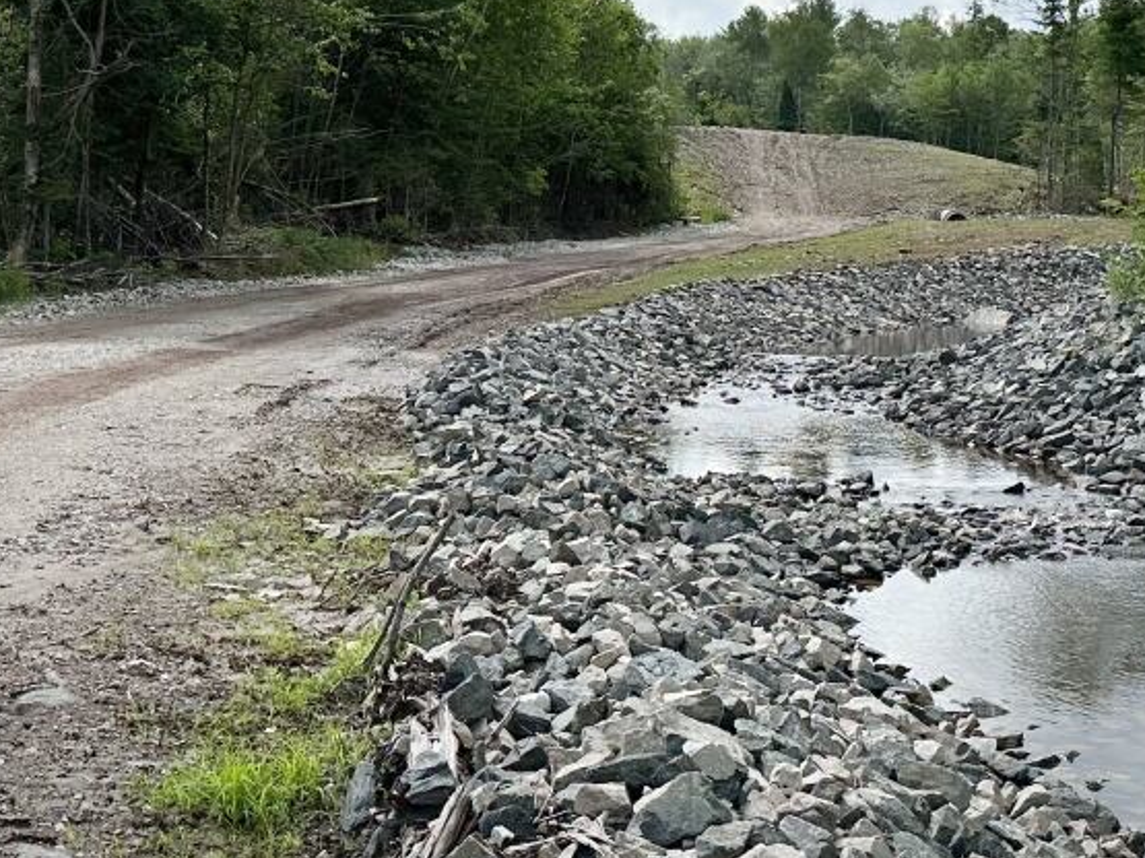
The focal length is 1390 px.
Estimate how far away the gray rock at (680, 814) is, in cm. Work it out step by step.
Edge pixels: (637, 833), (713, 790)
Actual size ≈ 28.0 cm
Size in pixels = √((713 - 637)² + (833 - 790)²) = 87 px
Depth = focal length × actual size / size in pixels = 1390 × 28.0 / 87 = 447.4 cm
